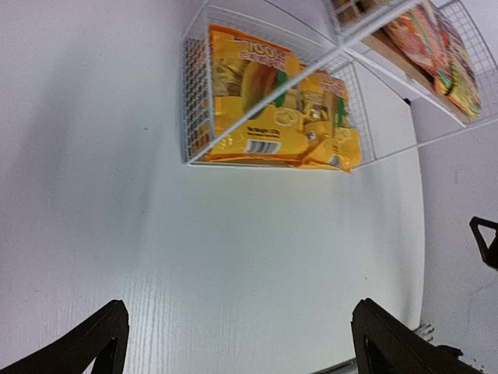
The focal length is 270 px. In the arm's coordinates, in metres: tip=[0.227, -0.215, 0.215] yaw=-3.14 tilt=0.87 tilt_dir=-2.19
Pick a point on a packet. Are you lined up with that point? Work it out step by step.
Packet: at (251, 65)
Where the gripper would land, going straight down: (133, 267)
Gap right in the picture ≈ 0.093 m
Gap up in the picture ≈ 0.229 m
Picture right, in the arm's axes = (cos(yaw), sin(yaw)) = (cos(-3.14), sin(-3.14)) = (-1.000, -0.002)
Picture up, in the arm's axes = (-sin(yaw), cos(yaw)) = (0.002, -1.000)
Move = gap right × picture right + gap up × picture up = 0.093 × (-1.000, -0.002) + 0.229 × (0.002, -1.000) = (-0.093, -0.229) m
Goal = tip + move = (0.227, -0.215) + (-0.093, -0.229) = (0.134, -0.444) m
Length of the move = √((-0.093)² + (-0.229)²) = 0.247 m
Lined up (within 0.02 m)? 0.247 ≥ 0.02, so no
